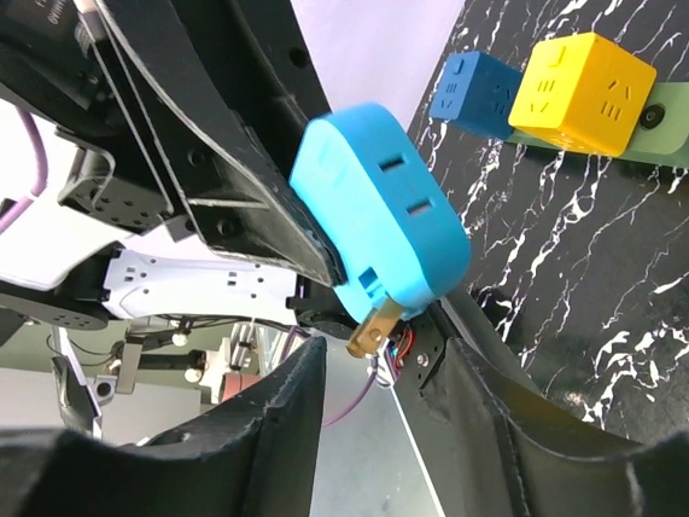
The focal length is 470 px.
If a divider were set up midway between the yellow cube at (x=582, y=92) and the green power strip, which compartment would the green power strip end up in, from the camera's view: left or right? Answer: right
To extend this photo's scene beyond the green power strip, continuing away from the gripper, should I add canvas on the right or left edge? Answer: right
